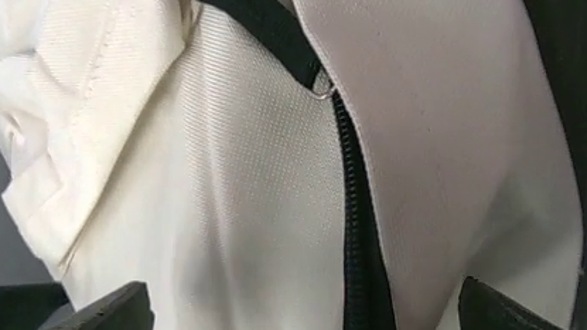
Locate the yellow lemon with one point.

The camera can't see the yellow lemon from here.

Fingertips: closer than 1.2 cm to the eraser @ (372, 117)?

I can't find the eraser in this picture.

